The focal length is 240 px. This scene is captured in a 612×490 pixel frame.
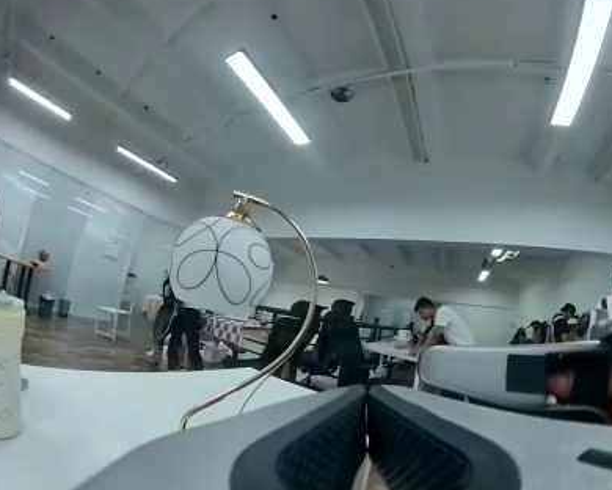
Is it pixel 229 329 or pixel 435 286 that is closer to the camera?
pixel 229 329

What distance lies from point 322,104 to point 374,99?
2.195 feet

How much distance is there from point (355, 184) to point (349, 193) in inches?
6.88

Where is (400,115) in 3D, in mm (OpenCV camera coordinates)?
(996, -1504, 2405)

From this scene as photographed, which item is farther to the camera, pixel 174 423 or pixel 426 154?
pixel 426 154

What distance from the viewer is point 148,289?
15.061ft

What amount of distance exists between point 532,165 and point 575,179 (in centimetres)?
59.5

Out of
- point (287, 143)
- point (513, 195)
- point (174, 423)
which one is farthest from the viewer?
point (287, 143)

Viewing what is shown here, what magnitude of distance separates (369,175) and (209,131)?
2.76 m

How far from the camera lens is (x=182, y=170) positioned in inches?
201.44

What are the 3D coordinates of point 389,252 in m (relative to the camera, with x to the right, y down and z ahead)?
(1.784, 0.130, 4.869)

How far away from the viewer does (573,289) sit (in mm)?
2298

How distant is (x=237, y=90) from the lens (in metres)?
3.00

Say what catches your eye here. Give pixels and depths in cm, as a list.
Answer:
- globe [222, 261]: 27.1 cm

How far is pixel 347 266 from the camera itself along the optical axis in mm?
5329

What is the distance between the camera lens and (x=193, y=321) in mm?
2713

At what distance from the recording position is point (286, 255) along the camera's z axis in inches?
241.67

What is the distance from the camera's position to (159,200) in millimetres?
4717
